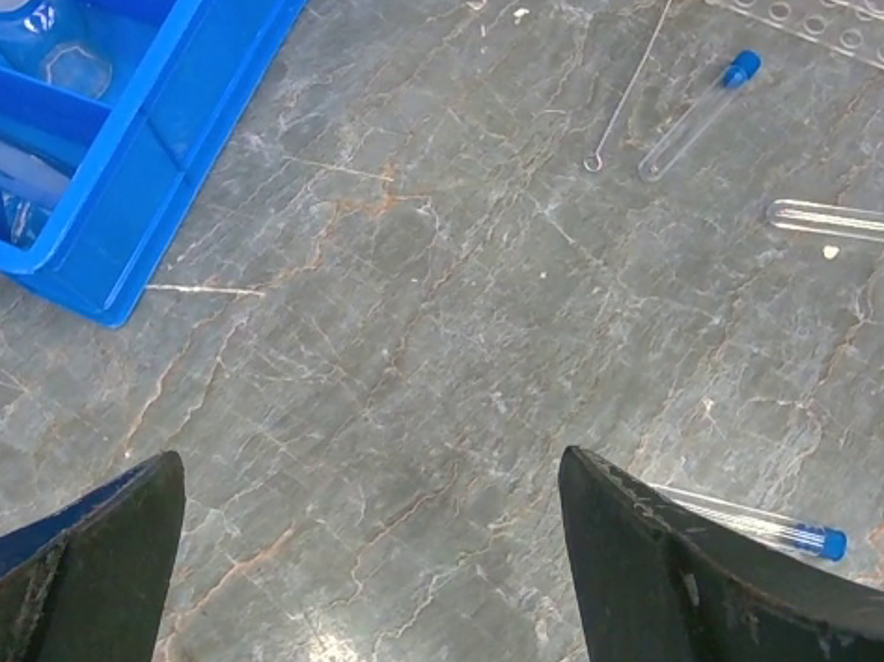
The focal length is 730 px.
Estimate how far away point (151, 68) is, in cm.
30.8
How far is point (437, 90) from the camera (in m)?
0.39
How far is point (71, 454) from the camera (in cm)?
35.6
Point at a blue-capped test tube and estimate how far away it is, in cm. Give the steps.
Pixel: (718, 96)
Edge pixels: (643, 178), (756, 54)
Span in the image = √((756 − 643)² + (178 − 54)²) = 168 px
Physical span ≈ 8.5 cm
Depth = focal length × physical span / span in the image = 730 × 8.5 / 168 = 36.9 cm
